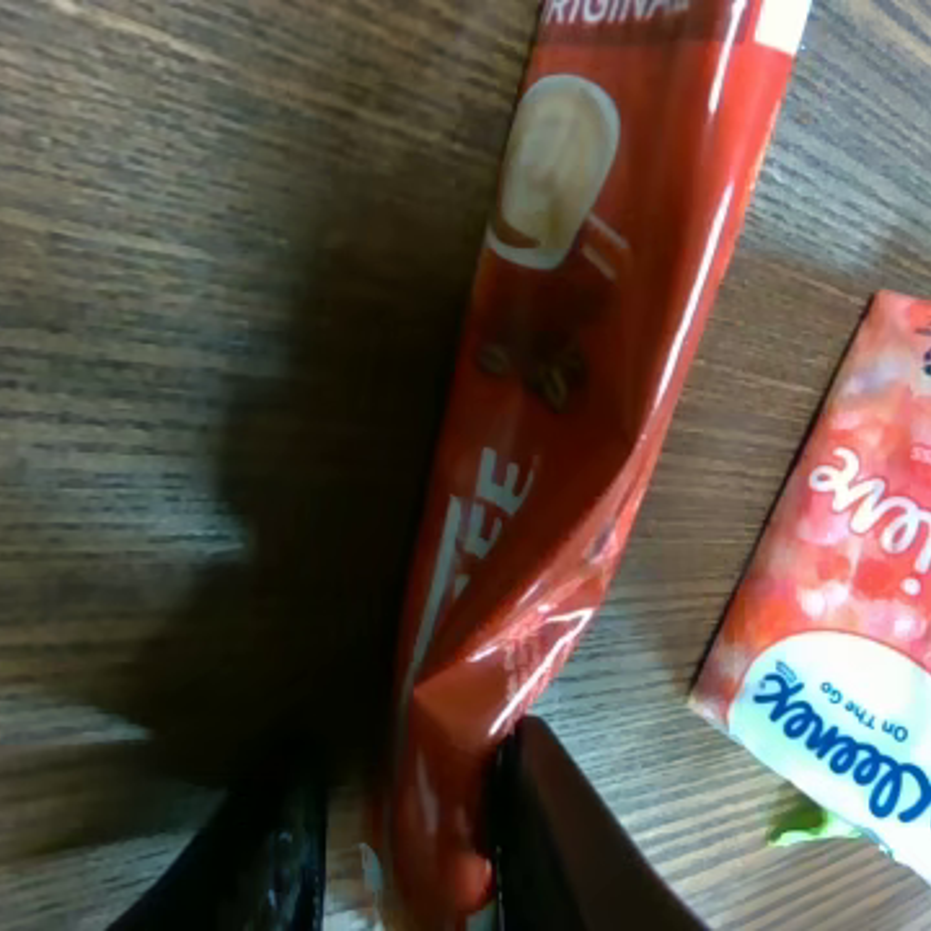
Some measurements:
The red sachet at (570, 389) — depth? Reply in plain English.
Judging by eye, the red sachet at (570, 389) is 7.3cm from the camera.
Please report the up or down distance, in the wrist camera image, between the gripper's pointing line and the red sachet at (570, 389). Reply in plain English.
On the wrist cam picture, the red sachet at (570, 389) is away from where the fingers aim, vertically, by 4.6cm up.
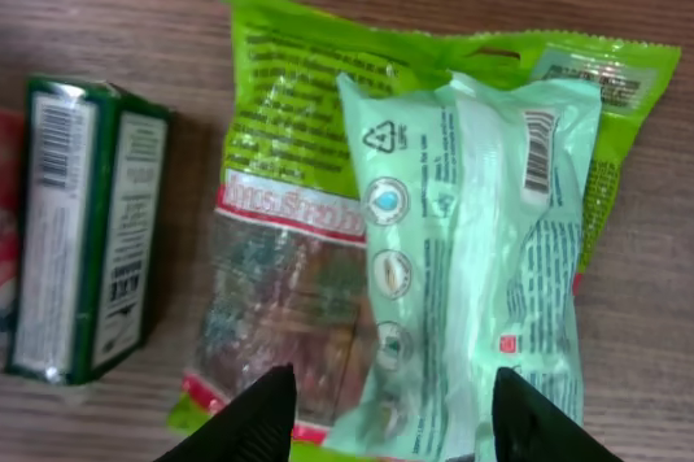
The dark green box at (87, 234) — depth? Reply in plain English.
Judging by eye, the dark green box at (87, 234) is 12.5cm from the camera.
Please report the up or down distance, in the wrist camera image, between the gripper's pointing line and the larger green snack pouch at (287, 155). Reply in plain English.
On the wrist cam picture, the larger green snack pouch at (287, 155) is away from where the fingers aim, vertically, by 3.9cm up.
